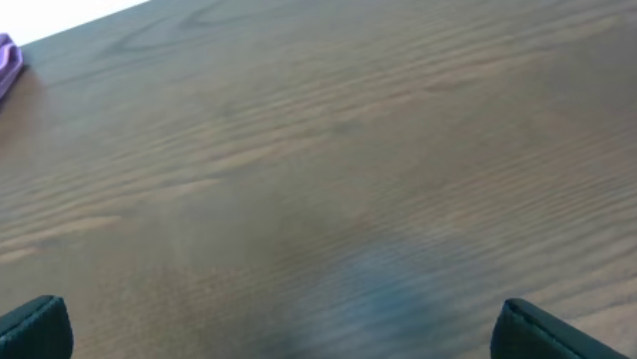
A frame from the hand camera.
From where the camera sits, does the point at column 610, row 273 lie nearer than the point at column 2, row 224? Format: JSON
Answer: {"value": true}
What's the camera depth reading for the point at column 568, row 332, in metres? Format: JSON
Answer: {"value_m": 0.082}
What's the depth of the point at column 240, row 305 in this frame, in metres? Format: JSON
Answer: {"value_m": 0.253}
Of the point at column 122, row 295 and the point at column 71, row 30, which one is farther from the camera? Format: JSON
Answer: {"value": "point at column 71, row 30"}
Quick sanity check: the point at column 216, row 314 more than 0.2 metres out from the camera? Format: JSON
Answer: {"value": true}
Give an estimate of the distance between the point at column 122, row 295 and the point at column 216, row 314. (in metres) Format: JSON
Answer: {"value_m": 0.062}
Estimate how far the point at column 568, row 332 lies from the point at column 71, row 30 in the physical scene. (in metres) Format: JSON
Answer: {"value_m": 0.600}
